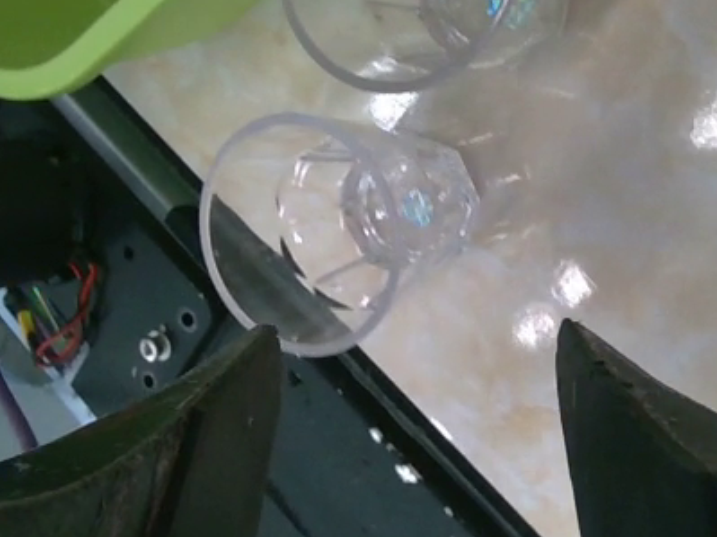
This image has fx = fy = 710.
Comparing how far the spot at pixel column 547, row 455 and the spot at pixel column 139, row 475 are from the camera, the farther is the spot at pixel column 547, row 455.
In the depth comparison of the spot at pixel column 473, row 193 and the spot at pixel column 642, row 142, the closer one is the spot at pixel column 642, row 142.
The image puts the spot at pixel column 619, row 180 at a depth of 206 mm.
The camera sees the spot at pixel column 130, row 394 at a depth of 332 mm.
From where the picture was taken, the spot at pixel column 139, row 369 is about 325 mm away.
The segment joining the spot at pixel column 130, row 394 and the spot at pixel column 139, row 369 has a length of 15 mm.
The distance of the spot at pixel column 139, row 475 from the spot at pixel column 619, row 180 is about 169 mm.
